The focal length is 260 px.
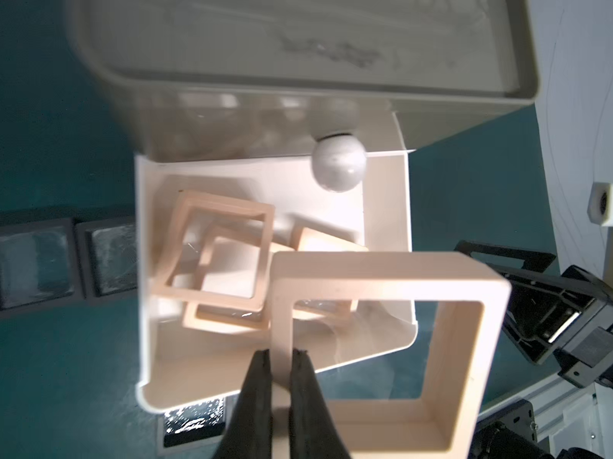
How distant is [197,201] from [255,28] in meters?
0.117

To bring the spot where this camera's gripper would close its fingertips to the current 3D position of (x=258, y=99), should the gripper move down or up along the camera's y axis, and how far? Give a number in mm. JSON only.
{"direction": "up", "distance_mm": 87}

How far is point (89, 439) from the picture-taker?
0.703 feet

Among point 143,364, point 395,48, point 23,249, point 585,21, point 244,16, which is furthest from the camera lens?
point 585,21

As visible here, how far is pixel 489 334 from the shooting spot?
3.43 inches

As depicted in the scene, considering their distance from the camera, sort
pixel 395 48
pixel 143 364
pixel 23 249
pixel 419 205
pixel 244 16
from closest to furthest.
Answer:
pixel 244 16 → pixel 395 48 → pixel 143 364 → pixel 23 249 → pixel 419 205

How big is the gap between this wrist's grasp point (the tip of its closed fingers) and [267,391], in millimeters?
22

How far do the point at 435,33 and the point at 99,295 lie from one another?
0.959 ft

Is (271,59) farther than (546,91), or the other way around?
(546,91)

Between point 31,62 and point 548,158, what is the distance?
0.782 metres

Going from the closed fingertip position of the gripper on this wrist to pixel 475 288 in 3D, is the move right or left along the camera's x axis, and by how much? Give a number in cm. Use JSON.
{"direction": "right", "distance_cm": 5.8}

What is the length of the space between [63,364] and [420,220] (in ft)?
1.427

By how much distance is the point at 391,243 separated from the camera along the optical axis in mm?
227

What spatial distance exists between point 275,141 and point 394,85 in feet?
0.186

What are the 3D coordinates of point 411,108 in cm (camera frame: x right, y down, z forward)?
(4.5, -4.9, 11.4)

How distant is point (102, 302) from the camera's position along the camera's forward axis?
0.212 meters

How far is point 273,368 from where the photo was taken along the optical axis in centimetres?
8.0

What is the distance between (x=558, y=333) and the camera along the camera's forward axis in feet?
0.636

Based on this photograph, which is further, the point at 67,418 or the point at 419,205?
the point at 419,205

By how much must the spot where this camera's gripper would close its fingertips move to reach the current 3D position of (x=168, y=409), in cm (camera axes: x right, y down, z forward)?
(-6.7, 4.4, 4.0)

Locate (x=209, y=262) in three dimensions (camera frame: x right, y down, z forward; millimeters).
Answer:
(-74, 23, 188)

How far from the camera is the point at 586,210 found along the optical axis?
55.7cm

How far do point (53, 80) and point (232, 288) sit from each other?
24.5 cm

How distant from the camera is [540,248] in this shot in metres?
0.505

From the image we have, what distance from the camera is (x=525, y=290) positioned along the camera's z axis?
217 millimetres

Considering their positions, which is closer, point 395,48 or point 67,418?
point 395,48

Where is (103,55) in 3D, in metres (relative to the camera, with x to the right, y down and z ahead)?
(-0.052, -0.042, 0.060)
